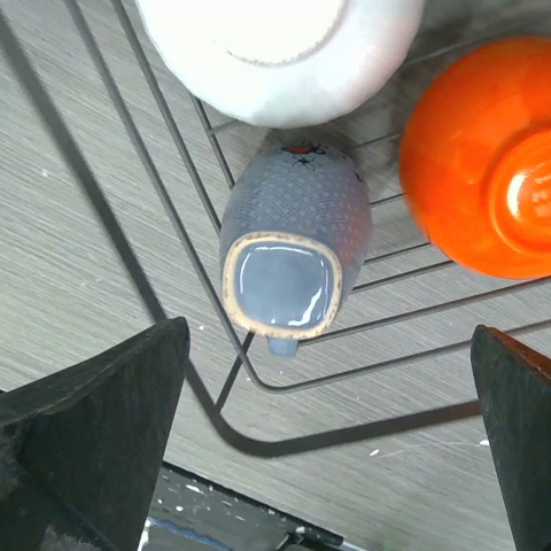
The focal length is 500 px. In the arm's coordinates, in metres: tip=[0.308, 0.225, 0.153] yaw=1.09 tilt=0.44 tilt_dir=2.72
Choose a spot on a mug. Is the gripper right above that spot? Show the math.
Mug: pixel (297, 218)
Where the gripper would land: (329, 293)
Offset right in the picture ≈ -0.012 m
Offset up in the picture ≈ 0.022 m
Picture right, in the arm's axes = (cos(yaw), sin(yaw)) = (cos(1.09), sin(1.09)) = (0.462, 0.887)
Picture up, in the arm's axes = (-sin(yaw), cos(yaw)) = (-0.887, 0.462)
Move = offset right * picture right + offset up * picture up = -0.012 * (0.462, 0.887) + 0.022 * (-0.887, 0.462) = (-0.025, 0.000) m
Target = tip + move = (0.308, 0.225) + (-0.025, 0.000) = (0.283, 0.225) m
Length of the move = sqrt((-0.025)^2 + 0.000^2) = 0.025 m
Lined up (within 0.02 m)? 0.025 >= 0.02, so no
